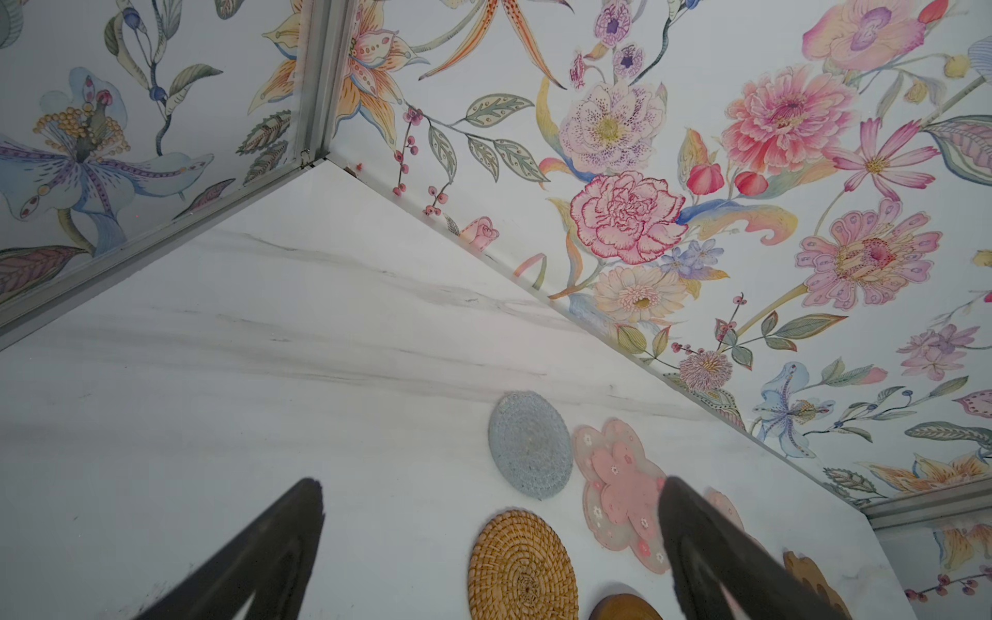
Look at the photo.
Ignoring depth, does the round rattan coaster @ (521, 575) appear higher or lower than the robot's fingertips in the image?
In the image, the round rattan coaster @ (521, 575) appears lower than the robot's fingertips.

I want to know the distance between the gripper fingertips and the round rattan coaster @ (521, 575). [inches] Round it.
approx 10 inches

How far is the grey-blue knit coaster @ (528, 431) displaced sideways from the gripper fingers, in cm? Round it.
That's 5 centimeters right.

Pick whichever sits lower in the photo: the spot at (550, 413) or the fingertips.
In the photo, the fingertips appear lower than the spot at (550, 413).

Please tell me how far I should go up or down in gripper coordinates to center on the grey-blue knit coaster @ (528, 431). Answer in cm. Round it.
The gripper should go 21 centimeters down.

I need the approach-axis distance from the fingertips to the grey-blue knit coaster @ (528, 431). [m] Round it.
Something like 0.22 meters.

